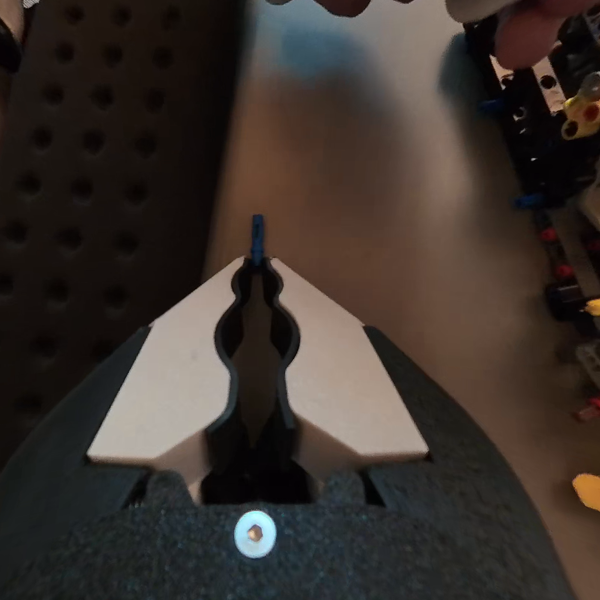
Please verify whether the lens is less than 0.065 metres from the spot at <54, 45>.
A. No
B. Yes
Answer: A
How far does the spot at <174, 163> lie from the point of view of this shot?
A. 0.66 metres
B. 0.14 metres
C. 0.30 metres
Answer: B
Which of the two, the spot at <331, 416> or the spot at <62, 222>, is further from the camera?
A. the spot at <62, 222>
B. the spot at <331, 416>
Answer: A
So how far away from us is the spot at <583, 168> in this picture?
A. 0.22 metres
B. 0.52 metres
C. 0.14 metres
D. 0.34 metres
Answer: C
